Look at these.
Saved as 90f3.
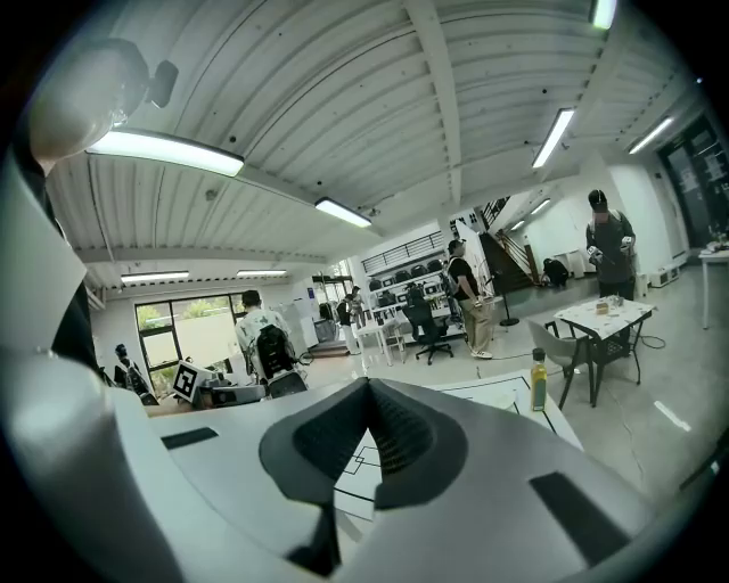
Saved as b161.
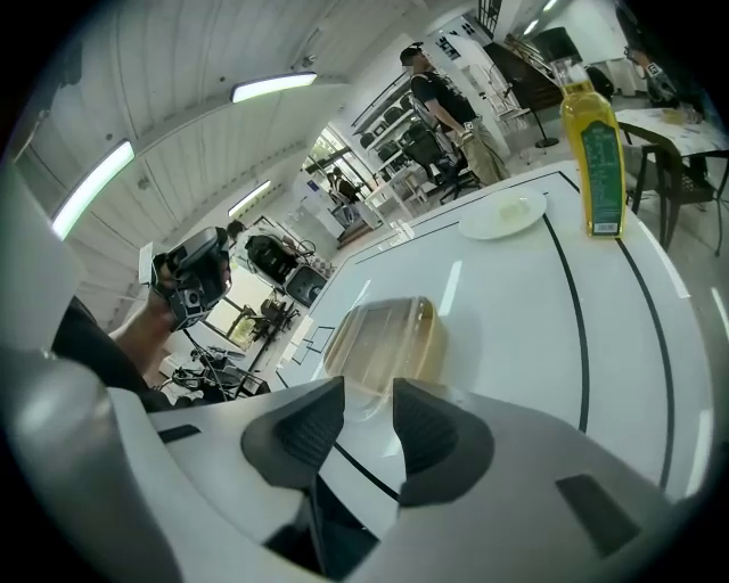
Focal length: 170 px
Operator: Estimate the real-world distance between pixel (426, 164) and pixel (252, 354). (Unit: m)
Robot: ~5.79 m
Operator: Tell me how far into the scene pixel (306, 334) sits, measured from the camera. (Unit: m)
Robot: ~0.55 m
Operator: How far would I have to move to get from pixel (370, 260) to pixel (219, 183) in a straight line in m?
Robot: ~3.88 m
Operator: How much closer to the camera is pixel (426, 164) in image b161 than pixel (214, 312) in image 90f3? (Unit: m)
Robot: 2.06 m
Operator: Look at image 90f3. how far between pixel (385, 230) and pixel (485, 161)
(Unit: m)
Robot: ~2.88 m
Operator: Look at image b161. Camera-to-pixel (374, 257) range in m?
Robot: ~0.53 m
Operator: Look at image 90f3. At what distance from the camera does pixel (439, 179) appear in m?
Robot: ~2.76 m
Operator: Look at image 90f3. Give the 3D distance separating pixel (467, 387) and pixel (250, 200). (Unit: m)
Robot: ~3.04 m
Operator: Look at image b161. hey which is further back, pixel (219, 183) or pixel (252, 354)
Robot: pixel (252, 354)
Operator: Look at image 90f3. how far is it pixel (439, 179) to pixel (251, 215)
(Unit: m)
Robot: ~3.37 m
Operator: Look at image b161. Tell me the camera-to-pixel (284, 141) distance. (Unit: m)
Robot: ~2.95 m
